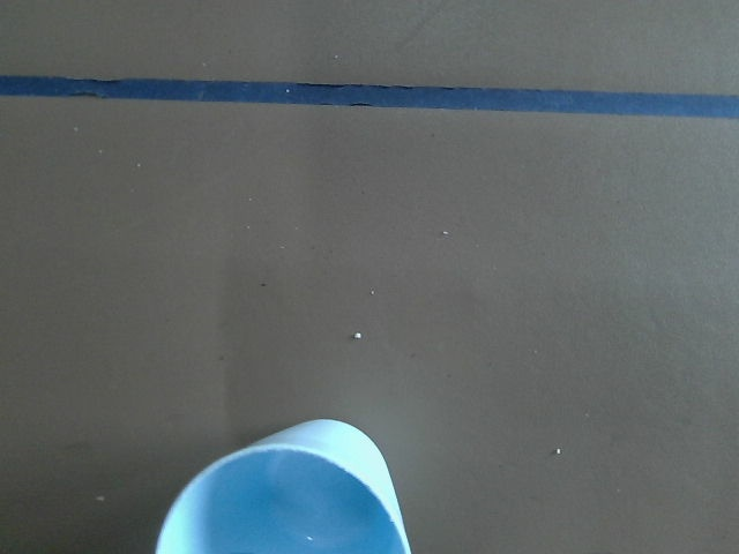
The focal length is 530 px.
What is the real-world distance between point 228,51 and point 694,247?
22.9cm

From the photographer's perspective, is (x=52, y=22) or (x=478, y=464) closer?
(x=478, y=464)

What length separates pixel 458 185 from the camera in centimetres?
24.0

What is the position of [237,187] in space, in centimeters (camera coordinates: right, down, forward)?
(-6.2, -4.1, 24.8)

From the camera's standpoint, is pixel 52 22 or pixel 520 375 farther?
pixel 52 22

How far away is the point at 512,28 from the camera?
0.793 feet

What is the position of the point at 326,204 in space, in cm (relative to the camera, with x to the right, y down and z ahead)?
(-2.0, -3.2, 24.4)

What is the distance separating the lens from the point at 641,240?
23.4 cm

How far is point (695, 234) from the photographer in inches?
9.14

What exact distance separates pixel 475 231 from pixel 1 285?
22.5cm

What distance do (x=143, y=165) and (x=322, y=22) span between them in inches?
4.22

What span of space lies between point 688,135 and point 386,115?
0.438 ft

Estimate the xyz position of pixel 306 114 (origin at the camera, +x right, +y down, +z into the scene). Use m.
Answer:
(-0.030, -0.074, 0.247)

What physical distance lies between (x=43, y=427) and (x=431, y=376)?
0.182 meters

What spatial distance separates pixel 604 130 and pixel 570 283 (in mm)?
69

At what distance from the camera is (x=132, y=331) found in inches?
9.77

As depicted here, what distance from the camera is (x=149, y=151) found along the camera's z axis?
0.825 ft

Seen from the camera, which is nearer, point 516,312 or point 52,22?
point 516,312

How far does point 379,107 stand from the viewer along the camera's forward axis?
0.245m

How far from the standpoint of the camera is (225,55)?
0.251 meters

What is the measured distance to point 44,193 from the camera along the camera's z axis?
25.4 centimetres
